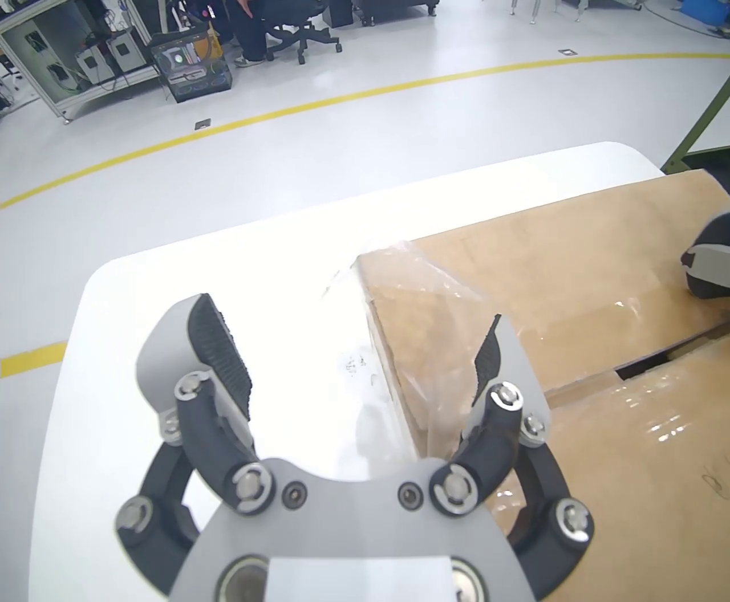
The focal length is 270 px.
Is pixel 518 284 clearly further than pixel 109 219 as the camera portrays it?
No

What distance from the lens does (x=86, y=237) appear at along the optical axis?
1415 mm

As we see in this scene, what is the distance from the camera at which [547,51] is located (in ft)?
6.708

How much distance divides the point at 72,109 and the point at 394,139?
3.265 m

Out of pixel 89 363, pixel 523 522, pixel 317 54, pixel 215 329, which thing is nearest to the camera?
pixel 523 522

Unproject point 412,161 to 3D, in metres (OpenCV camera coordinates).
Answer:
(0.303, -0.770, 1.452)

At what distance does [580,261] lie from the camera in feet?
0.547

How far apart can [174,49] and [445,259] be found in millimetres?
2877

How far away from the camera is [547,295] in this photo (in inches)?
6.20

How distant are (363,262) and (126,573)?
0.382 m

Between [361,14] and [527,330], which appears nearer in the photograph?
[527,330]

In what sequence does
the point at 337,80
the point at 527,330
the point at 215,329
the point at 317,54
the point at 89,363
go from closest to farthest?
the point at 215,329, the point at 527,330, the point at 89,363, the point at 337,80, the point at 317,54

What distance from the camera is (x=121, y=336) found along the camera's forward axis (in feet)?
1.213

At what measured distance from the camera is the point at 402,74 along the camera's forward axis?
1957 millimetres

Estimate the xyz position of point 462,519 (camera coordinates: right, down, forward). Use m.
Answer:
(0.022, 0.045, 0.054)

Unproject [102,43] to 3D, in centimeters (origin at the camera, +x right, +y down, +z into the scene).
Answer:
(-209.3, -215.0, 193.7)

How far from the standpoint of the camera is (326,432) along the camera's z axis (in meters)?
0.288

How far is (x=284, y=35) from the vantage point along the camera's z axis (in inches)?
87.01

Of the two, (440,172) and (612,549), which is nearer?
(612,549)

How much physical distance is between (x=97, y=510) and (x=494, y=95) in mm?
2479

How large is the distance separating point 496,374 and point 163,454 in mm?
107

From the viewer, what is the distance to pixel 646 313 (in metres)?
0.144

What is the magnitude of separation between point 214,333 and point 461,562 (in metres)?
0.094
